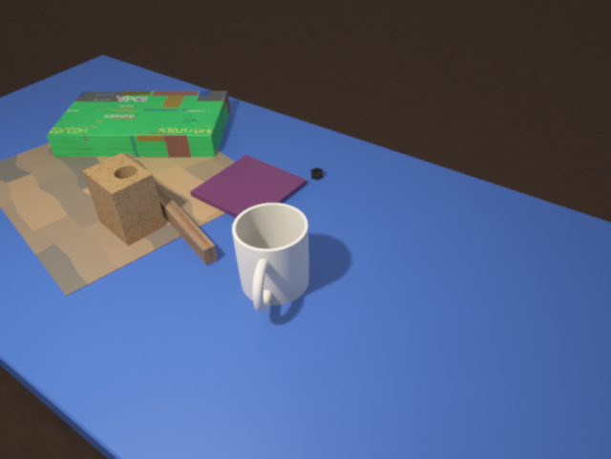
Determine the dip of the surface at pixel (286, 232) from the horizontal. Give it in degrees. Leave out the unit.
89
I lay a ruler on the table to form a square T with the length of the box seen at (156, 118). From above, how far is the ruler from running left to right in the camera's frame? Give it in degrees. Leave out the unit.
85
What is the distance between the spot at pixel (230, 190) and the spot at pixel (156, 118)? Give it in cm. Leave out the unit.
19.0
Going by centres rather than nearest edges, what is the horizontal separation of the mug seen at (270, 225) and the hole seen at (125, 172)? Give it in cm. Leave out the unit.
19.5
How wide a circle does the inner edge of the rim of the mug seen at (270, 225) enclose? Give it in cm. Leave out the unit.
6.8
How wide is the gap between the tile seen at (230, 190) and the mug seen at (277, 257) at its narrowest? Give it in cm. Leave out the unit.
5.9
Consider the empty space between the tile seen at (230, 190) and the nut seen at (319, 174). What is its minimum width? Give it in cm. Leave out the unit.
1.5
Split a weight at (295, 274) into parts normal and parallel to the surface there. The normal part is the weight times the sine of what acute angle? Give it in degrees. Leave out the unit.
1
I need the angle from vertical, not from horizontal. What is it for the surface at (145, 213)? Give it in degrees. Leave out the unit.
0
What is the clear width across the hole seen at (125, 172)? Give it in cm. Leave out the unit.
2.5
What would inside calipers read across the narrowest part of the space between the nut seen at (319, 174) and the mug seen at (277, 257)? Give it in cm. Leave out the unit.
15.4
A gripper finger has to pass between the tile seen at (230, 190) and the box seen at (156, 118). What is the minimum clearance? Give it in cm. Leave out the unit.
4.0
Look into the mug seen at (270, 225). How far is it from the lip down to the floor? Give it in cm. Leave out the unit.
7.0
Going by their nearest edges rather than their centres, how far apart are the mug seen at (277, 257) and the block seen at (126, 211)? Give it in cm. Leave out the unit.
12.9
